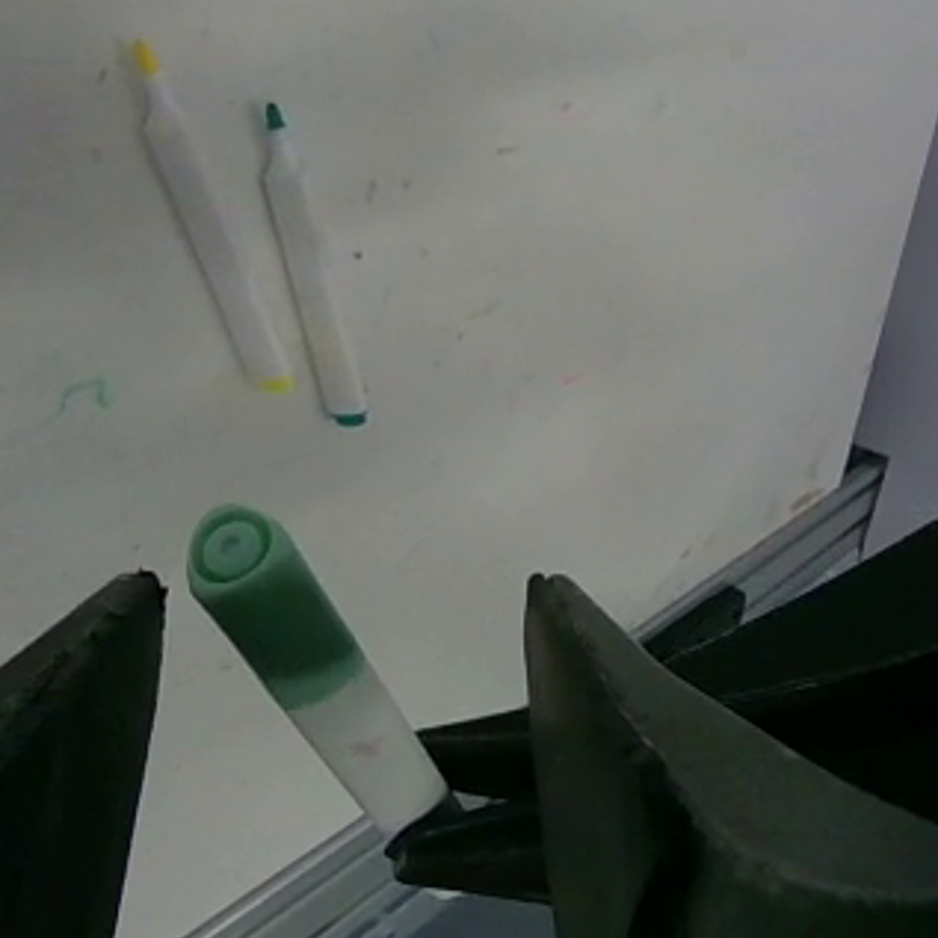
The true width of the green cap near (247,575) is 12mm.
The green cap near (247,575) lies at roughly 127mm from the camera.
